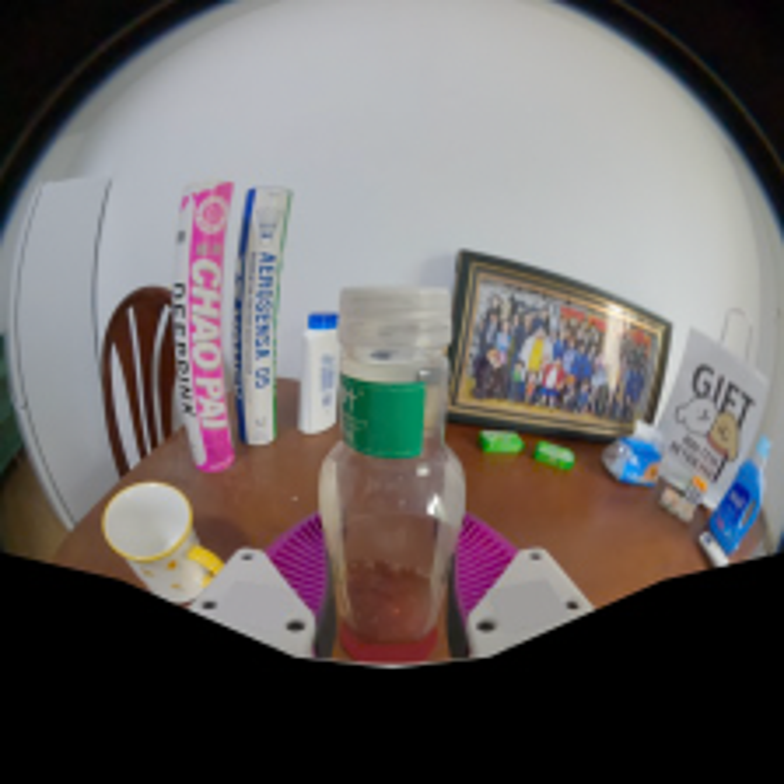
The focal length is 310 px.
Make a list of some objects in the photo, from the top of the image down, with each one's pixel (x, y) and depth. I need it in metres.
- pink shuttlecock tube: [197, 285]; 0.275 m
- brown wooden chair: [138, 330]; 0.556 m
- framed group photo: [537, 351]; 0.580 m
- white bottle: [316, 411]; 0.505 m
- green wrapped packet: [505, 442]; 0.534 m
- green wrapped packet: [558, 456]; 0.504 m
- blue white plastic package: [631, 460]; 0.453 m

